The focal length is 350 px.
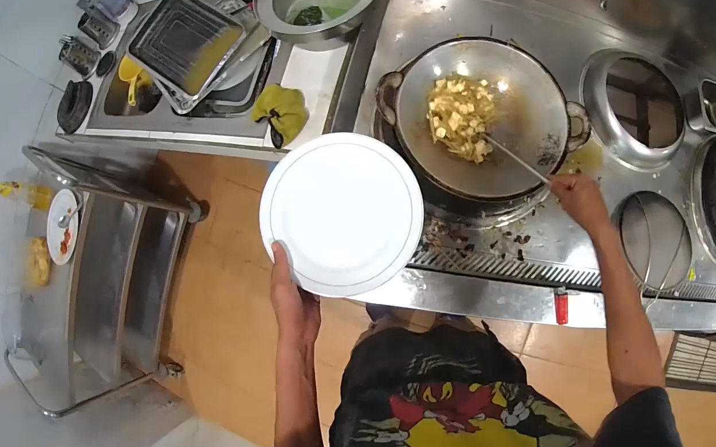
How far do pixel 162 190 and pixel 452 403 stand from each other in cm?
140.4

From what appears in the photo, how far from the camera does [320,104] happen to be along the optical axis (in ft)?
2.56

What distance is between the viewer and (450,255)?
0.67 metres

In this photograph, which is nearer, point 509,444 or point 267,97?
point 509,444

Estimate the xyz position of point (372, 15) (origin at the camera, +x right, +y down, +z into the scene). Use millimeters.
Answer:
(7, -457, 684)

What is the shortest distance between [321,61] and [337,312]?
105.2 centimetres

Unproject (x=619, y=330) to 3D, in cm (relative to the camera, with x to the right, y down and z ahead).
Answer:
(30.5, 13.3, 32.2)

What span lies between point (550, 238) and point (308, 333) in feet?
1.67

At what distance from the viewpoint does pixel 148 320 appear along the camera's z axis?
4.227ft

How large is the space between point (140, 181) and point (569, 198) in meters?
1.51

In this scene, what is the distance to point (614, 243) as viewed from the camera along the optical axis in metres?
0.37

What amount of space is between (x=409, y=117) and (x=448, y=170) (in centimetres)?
12.1

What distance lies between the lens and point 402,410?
36.4 centimetres

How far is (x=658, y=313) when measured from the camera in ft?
1.78

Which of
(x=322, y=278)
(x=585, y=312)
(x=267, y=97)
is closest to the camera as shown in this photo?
(x=322, y=278)

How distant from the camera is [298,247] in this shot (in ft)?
1.61

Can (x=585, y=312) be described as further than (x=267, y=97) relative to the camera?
No

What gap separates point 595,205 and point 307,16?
762 mm

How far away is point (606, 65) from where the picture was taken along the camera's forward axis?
60.6 centimetres

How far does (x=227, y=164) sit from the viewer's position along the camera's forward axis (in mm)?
1431

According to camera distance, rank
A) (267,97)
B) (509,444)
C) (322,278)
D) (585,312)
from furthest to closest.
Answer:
1. (267,97)
2. (585,312)
3. (322,278)
4. (509,444)

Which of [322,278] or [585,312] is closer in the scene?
[322,278]

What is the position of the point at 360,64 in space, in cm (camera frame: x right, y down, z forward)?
(-0.8, -33.5, 69.6)
